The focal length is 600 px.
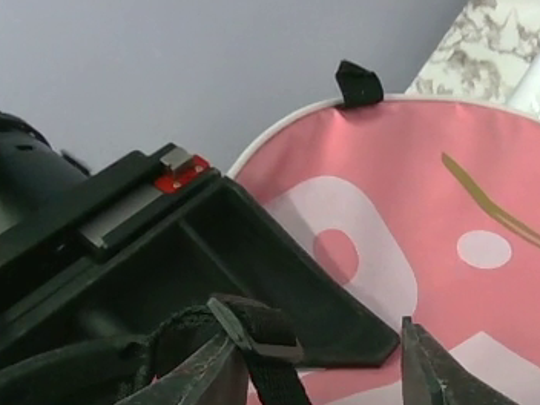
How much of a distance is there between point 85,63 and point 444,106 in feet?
1.339

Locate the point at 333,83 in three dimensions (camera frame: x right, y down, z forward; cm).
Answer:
(6.6, -12.1, 62.5)

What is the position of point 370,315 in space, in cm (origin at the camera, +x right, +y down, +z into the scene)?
(3.3, 3.7, 19.2)

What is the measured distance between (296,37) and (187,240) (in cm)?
43.1

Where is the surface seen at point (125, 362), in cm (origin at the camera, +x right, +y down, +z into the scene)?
(-4.3, 4.8, 18.1)

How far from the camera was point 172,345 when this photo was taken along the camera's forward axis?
0.181 meters

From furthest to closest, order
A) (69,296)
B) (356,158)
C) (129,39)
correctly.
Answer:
1. (129,39)
2. (356,158)
3. (69,296)

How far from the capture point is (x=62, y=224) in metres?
0.188

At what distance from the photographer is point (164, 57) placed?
588 mm

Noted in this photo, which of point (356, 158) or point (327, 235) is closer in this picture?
point (327, 235)

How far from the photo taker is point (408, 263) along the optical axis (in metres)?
0.211

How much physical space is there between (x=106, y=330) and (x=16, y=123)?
0.097 metres

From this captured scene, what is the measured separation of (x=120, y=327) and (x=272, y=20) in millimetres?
453

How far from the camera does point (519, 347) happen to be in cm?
18.1

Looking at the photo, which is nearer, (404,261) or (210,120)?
(404,261)

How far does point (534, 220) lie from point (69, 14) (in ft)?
1.508

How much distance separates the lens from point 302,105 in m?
0.634

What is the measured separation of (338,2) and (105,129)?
256 mm

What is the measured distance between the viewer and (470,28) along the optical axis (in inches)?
20.84

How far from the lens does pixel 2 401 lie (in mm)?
166

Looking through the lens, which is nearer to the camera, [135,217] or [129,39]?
[135,217]

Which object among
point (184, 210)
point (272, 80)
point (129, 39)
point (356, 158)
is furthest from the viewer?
point (272, 80)

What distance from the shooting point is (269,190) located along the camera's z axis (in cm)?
22.2
